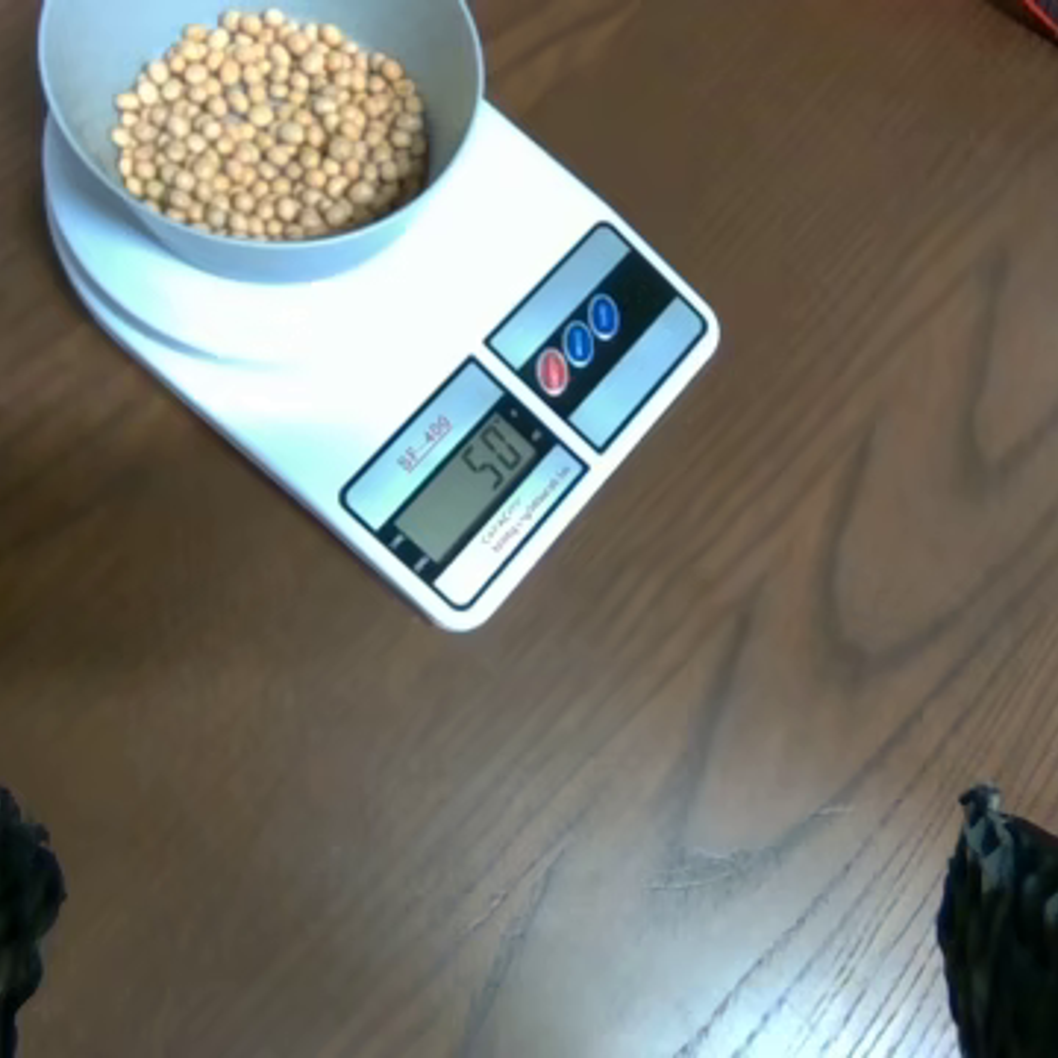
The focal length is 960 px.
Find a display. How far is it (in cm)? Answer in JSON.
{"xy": [483, 468], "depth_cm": 31.4}
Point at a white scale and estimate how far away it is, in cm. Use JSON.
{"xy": [436, 386], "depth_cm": 31.3}
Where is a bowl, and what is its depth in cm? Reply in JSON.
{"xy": [430, 48], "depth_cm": 29.5}
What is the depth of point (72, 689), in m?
0.292
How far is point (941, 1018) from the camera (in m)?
0.316
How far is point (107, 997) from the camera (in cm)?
27.5
